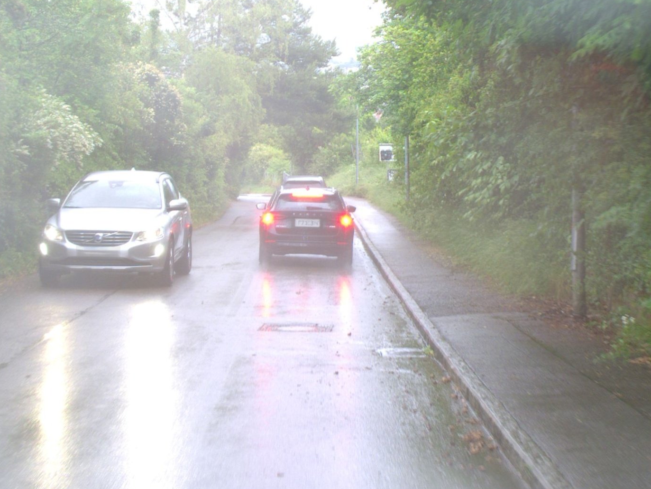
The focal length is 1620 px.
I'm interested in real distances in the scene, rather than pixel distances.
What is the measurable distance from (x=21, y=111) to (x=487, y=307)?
24.1ft

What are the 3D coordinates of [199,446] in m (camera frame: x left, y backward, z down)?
(0.76, -9.82, 1.21)

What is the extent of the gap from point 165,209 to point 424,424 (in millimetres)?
14490

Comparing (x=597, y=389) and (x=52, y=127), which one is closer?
(x=597, y=389)

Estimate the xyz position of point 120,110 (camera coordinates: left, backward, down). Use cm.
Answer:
(392, -3113, -254)

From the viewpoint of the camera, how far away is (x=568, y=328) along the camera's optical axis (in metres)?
16.6

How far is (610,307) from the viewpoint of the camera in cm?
1738

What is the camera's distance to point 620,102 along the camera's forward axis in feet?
47.6

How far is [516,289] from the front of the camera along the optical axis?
855 inches

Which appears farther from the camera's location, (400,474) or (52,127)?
(52,127)

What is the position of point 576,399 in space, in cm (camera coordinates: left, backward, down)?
(-172, -1113, 106)

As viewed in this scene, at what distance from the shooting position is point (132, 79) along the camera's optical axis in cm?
3782

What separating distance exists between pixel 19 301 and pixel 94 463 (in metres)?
12.6

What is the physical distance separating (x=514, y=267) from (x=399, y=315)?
11.0 ft

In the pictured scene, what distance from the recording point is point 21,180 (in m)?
24.8

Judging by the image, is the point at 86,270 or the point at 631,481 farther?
the point at 86,270

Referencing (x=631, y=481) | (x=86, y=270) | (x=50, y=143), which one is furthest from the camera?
(x=50, y=143)

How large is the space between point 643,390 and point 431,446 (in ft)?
7.45

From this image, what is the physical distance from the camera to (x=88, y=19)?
31262mm

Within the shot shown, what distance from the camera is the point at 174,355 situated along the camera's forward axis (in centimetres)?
1501

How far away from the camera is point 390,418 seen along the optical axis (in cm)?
1123

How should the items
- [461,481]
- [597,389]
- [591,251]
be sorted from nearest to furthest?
[461,481]
[597,389]
[591,251]

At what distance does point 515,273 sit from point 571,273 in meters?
5.27
